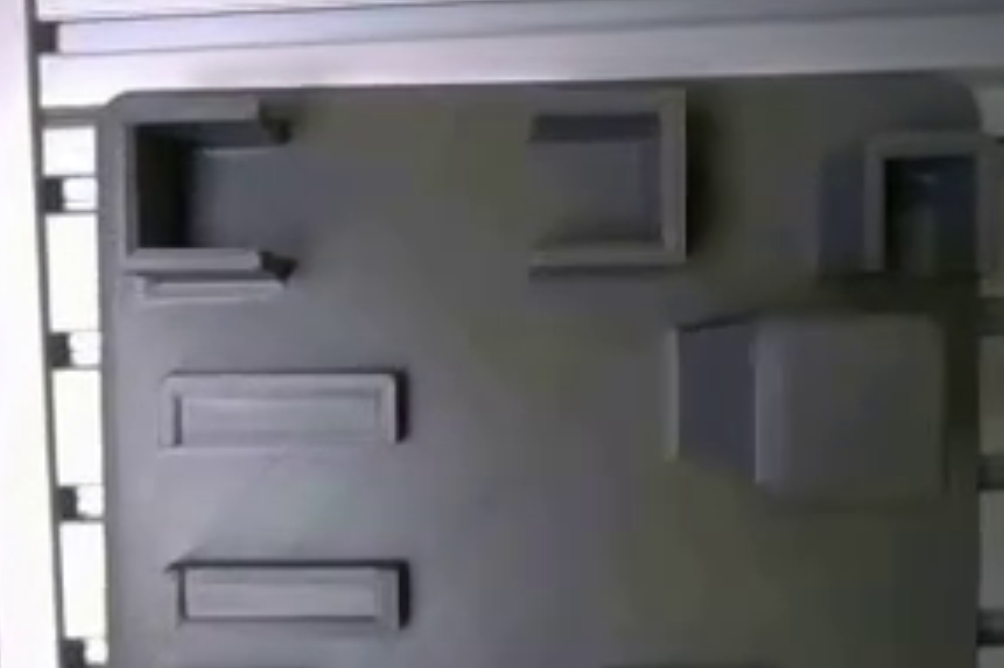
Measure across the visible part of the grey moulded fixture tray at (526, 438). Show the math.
Real span ≈ 21.6 cm
Edges: (105, 491), (972, 494)
Apparent span = sqrt((972 - 105)^2 + (494 - 491)^2) = 867 px
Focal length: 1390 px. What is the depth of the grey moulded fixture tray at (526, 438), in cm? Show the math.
Depth = focal length * real span / apparent span = 1390 * 21.6 / 867 = 34.6 cm
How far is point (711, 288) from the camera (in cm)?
33.9
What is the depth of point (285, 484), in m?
0.344
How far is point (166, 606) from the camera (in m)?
0.342
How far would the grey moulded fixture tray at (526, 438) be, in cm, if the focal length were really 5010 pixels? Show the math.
Depth = focal length * real span / apparent span = 5010 * 21.6 / 867 = 124.8 cm
